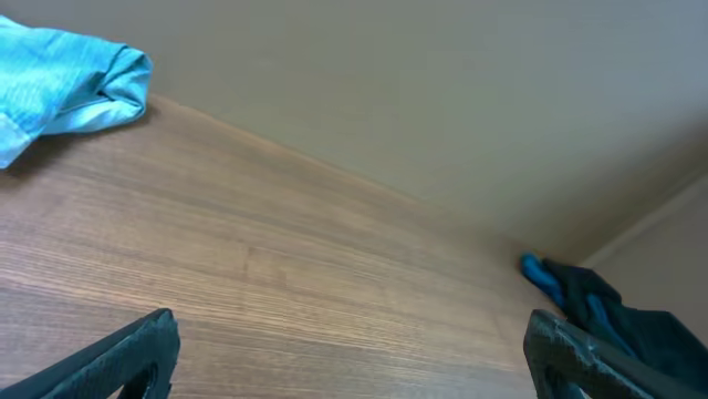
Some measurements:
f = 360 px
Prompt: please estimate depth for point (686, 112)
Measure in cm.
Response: 72.9 cm

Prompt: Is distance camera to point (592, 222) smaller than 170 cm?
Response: Yes

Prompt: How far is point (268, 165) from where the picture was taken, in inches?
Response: 20.9 in

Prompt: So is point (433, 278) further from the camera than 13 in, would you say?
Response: Yes

